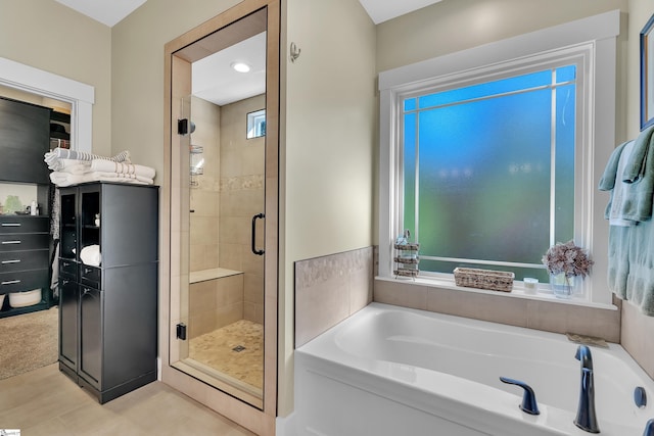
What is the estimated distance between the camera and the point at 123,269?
1991 mm

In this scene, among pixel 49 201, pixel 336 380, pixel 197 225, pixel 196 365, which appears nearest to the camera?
pixel 336 380

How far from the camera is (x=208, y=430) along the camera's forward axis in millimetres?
1673

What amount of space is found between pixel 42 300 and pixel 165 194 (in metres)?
3.18

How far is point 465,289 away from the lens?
6.86ft

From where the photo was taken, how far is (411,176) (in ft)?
8.02

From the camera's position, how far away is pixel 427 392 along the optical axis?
4.04ft

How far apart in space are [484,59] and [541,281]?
1.55 metres

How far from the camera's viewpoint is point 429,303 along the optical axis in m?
2.21

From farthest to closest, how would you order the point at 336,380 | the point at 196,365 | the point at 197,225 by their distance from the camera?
1. the point at 197,225
2. the point at 196,365
3. the point at 336,380

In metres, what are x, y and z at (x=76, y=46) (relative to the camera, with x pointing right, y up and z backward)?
(-2.01, 1.38, -2.39)

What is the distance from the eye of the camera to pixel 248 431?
1.68 metres

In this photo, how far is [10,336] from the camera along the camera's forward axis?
2.83 meters

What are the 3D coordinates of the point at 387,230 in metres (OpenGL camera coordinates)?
(0.49, -0.10, -2.41)

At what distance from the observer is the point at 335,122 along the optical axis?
1.95 metres

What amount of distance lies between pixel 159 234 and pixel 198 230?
0.39 meters

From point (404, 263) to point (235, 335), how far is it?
1.75 m

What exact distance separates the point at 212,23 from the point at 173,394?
8.05 feet

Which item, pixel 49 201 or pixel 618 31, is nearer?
pixel 618 31

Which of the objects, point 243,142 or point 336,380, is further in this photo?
point 243,142

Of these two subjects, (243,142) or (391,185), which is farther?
(243,142)

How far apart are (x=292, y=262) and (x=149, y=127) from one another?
64.8 inches

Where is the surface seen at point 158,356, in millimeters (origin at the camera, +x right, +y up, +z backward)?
(-1246, -1030, -2205)
